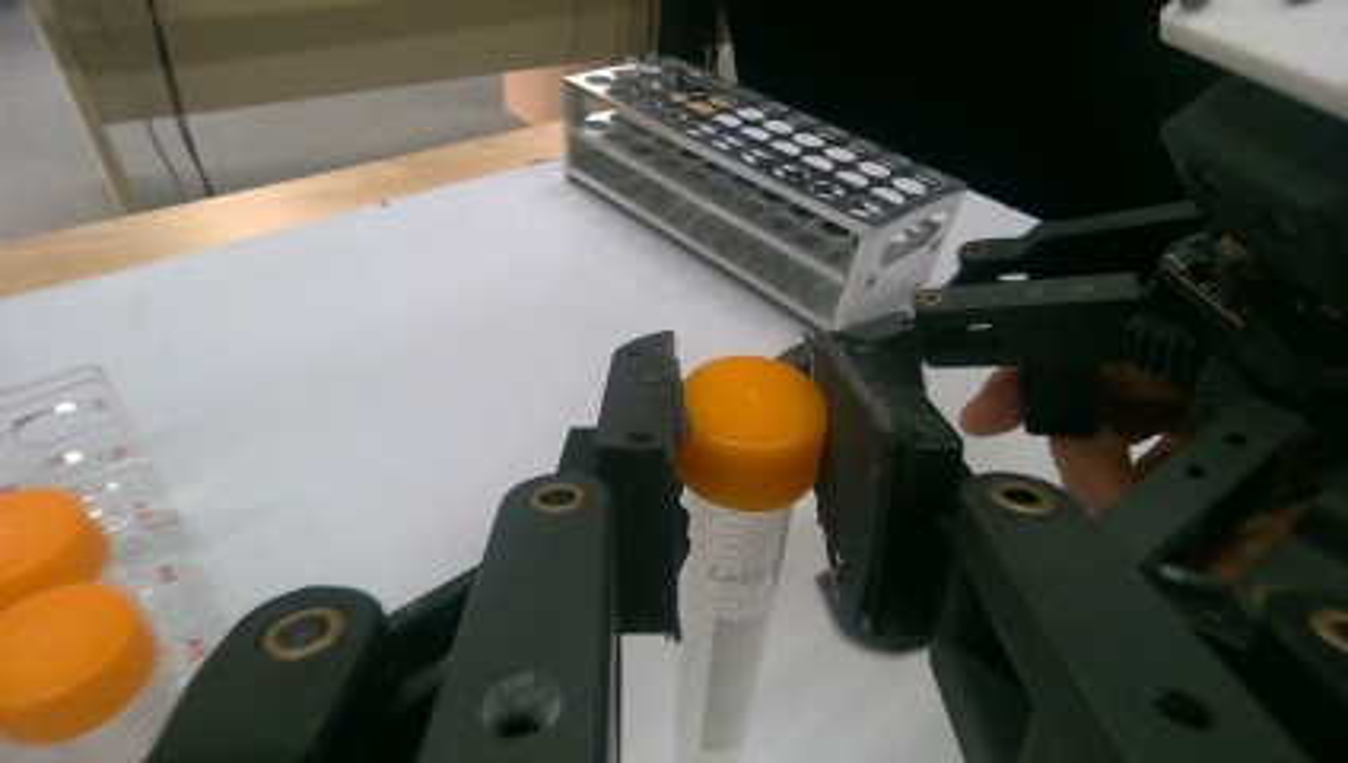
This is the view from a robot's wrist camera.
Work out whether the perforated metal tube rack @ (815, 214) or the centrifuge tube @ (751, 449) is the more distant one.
The perforated metal tube rack is farther.
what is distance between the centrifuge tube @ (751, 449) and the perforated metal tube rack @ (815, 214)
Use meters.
About 0.297 m apart.
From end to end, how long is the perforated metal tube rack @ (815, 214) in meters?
My estimate is 0.256 m.
